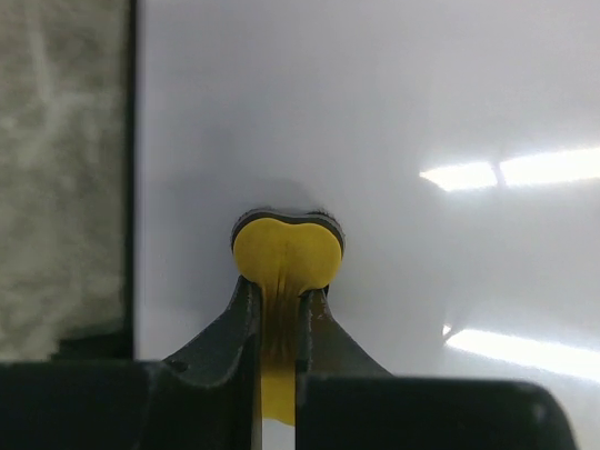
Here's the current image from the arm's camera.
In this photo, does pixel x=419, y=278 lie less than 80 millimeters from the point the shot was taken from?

No

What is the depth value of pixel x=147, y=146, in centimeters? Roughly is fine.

15 centimeters

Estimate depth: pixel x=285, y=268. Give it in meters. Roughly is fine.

0.13 meters

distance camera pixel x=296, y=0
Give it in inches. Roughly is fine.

5 inches

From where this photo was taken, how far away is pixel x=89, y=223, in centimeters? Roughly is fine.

17 centimeters

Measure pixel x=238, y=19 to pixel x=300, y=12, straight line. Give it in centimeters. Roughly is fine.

2 centimeters

